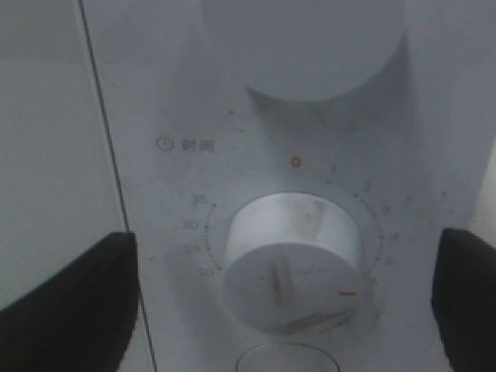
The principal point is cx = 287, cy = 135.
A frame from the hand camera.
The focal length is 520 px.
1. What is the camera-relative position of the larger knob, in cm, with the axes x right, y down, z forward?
[0.3, -2.2, 9.0]
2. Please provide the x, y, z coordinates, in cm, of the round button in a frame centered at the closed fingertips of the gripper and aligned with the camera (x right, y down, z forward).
[0.0, 5.0, 5.7]
